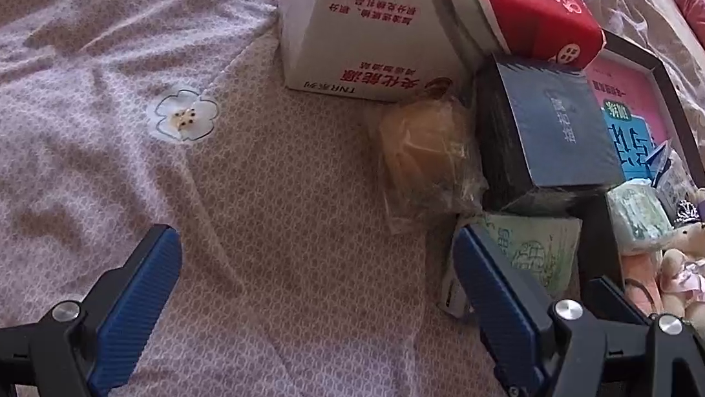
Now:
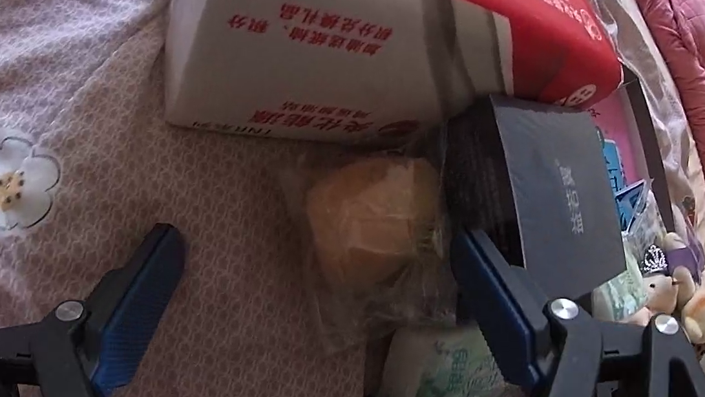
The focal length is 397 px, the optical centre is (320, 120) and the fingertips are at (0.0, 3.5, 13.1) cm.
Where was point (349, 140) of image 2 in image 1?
[407, 96]
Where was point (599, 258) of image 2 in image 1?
[594, 164]
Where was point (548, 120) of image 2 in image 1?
[541, 70]
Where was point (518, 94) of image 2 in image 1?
[514, 51]
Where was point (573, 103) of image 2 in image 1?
[564, 61]
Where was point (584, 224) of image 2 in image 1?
[575, 136]
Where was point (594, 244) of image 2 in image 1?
[586, 152]
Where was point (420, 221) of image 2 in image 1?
[453, 133]
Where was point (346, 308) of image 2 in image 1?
[406, 199]
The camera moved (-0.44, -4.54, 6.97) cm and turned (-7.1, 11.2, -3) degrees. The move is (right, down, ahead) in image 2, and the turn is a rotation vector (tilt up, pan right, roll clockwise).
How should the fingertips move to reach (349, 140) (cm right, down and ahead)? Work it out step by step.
Match in image 1: (407, 96)
Lens distortion: small
Corrected for the turn = (407, 96) rotated by (7.1, -11.2, 3) degrees = (331, 50)
Disparity in y = 50 - 140 = -90 px
Pixels from centre = 50 - 120 = -70 px
Depth = (focal length × move down - pixels from centre × move ahead) / disparity = (397 × (-4.54) - (-70) × 6.97) / (-90) = (-1802.38 - (-487.9)) / (-90) = -1314.48 / (-90) = 14.6 cm
Right of the camera = (x - centre x) × depth / focal length = (349 - 320) × 14.6 / 397 = 1.1 cm
Down from the camera = (y - centre y) × depth / focal length = (140 - 120) × 14.6 / 397 = 0.7 cm
Offset = (right, down, depth) - fingertips = (1.1, 0.7, 14.6) - (0.0, 3.5, 13.1) = (1.1, -2.8, 1.5) cm
Between the fingers? no
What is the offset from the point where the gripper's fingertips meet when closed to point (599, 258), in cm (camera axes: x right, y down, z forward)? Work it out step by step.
Match in image 1: (594, 164)
Lens distortion: too large to triangulate
Depth ≈ 11.5 cm
Right of the camera ≈ 10.4 cm
Down from the camera ≈ 5.2 cm
Offset = (right, down, depth) - fingertips = (10.4, 5.2, 11.5) - (0.0, 3.5, 13.1) = (10.4, 1.7, -1.6) cm
Between the fingers? no
